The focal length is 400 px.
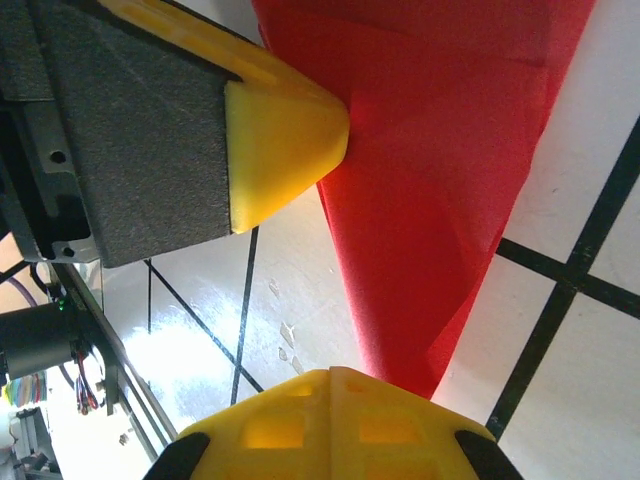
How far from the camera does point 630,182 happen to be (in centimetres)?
6.6

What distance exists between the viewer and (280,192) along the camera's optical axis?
0.311ft

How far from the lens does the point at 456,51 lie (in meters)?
0.083

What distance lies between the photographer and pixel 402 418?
7.0 centimetres

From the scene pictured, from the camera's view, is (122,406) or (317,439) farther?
(122,406)

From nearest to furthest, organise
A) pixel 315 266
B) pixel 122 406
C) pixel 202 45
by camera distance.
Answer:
pixel 202 45 < pixel 315 266 < pixel 122 406

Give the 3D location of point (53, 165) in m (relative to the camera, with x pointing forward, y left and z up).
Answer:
(0.084, 0.057, 0.017)

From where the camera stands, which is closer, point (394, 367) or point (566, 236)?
point (566, 236)

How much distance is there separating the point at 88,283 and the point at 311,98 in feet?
1.164

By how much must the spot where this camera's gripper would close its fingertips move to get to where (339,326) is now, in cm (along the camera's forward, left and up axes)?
(3.2, -0.4, 0.8)

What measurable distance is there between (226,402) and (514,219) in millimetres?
165

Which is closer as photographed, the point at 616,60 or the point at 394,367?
the point at 616,60

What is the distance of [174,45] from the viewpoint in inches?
2.90

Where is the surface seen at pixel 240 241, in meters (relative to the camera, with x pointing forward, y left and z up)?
(0.160, 0.032, 0.001)

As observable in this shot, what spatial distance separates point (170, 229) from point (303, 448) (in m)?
0.056

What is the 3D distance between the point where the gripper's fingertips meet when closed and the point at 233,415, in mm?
30

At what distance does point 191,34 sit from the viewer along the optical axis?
0.288 ft

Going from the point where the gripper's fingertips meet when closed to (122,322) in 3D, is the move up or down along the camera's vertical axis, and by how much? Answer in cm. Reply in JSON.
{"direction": "down", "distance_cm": 2.6}

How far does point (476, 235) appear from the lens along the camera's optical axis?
8.7cm

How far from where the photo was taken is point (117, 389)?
1.143 ft

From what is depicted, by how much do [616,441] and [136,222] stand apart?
107 millimetres

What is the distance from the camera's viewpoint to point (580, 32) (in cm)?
6.8

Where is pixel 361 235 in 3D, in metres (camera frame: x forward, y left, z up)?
(0.109, -0.011, 0.002)

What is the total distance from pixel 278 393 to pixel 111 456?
1.449ft

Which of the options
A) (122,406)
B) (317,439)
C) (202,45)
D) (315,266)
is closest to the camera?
(317,439)

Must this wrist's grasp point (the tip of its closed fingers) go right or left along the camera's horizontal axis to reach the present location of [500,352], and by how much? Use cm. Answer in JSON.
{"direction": "right", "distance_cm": 3.8}
